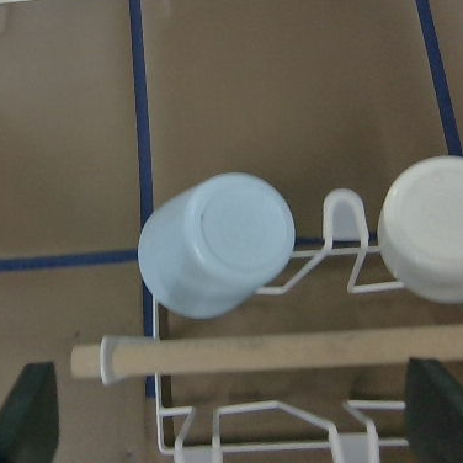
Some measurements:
Question: How much reach is still needed along the approach axis to get level with the wooden dowel at <333, 350>? (Unit: millimetres) Answer in JSON.
Answer: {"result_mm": 76}

Question: How far must the arm move sideways so the gripper is aligned with the wooden dowel at <333, 350>? (Unit: millimetres) Answer in JSON. Use signs: + is right.
Answer: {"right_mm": 49}

